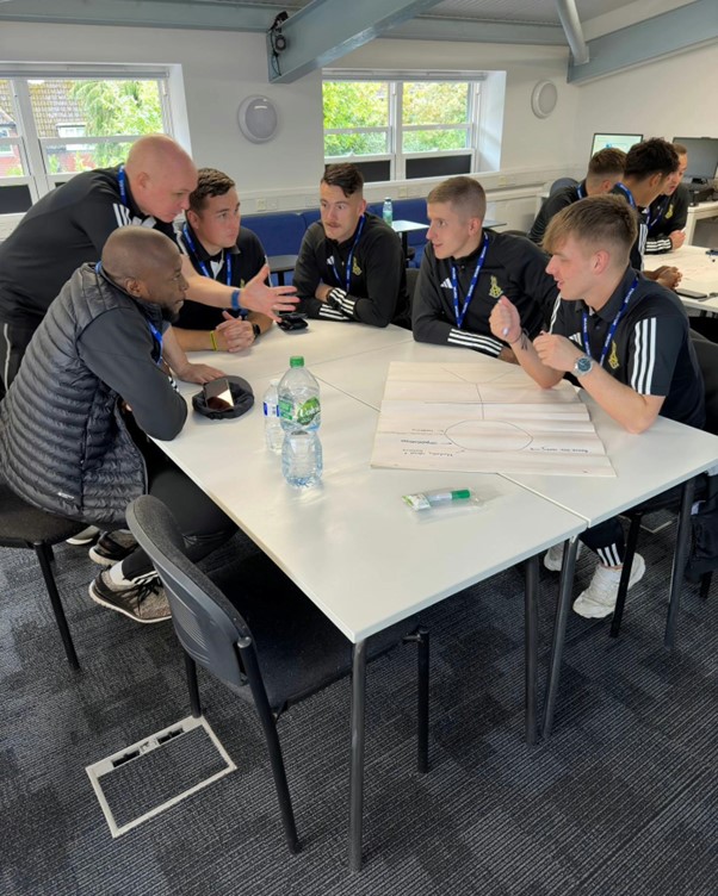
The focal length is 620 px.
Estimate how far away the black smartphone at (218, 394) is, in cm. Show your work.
Edge pixels: (217, 378), (226, 411)
Actual span across the view ≈ 10.6 cm
Span in the image = √((226 − 217)² + (411 − 378)²) = 34 px
Distance from the camera = focal length × actual span ÷ span in the image = 620 × 10.6 ÷ 34 = 193.3 cm
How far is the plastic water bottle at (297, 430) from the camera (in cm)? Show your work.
Edge pixels: (297, 356), (302, 488)
Actual span across the view ≈ 33.1 cm
Span in the image = √((302 − 297)² + (488 − 356)²) = 132 px
Distance from the camera = focal length × actual span ÷ span in the image = 620 × 33.1 ÷ 132 = 155.5 cm
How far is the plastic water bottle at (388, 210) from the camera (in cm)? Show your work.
Edge pixels: (388, 198), (388, 225)
Actual span across the view ≈ 26.0 cm
Span in the image = 225 − 198 = 27 px
Distance from the camera = focal length × actual span ÷ span in the image = 620 × 26.0 ÷ 27 = 597.0 cm
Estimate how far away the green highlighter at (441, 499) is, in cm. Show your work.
Edge pixels: (406, 504), (471, 494)
Actual span across the view ≈ 14.8 cm
Span in the image = √((471 − 406)² + (504 − 494)²) = 66 px
Distance from the camera = focal length × actual span ÷ span in the image = 620 × 14.8 ÷ 66 = 139.0 cm
